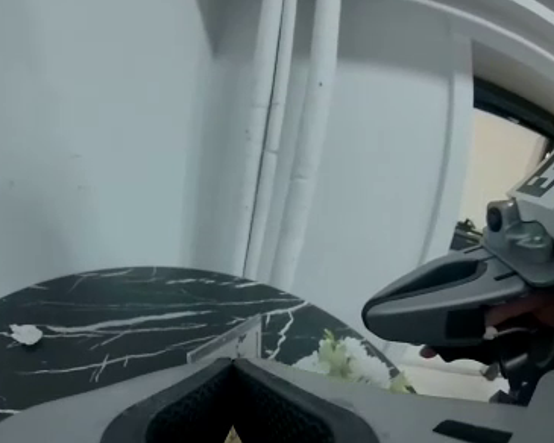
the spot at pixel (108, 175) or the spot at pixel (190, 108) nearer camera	spot at pixel (108, 175)
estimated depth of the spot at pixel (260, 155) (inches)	30
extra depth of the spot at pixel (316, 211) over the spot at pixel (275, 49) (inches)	10
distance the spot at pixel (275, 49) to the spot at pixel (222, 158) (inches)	18
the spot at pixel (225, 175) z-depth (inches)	37
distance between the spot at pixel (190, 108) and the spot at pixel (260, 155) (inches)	14
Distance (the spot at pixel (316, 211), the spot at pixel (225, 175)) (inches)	16
